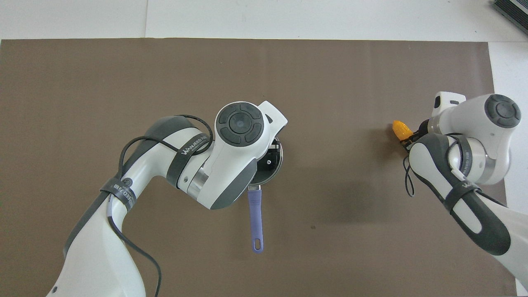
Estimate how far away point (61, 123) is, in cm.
88.5
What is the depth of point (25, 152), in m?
0.87
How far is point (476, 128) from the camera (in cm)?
55.2
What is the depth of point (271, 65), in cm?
92.3
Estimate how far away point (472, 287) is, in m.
0.83
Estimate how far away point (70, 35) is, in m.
0.93
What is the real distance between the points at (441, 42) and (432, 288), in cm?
77.5
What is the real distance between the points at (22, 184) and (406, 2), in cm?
136.3
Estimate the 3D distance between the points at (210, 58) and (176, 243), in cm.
58.8
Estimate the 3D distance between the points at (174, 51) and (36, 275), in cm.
77.6
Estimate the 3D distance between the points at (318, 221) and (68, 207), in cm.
75.2
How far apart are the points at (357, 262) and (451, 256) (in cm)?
28.3
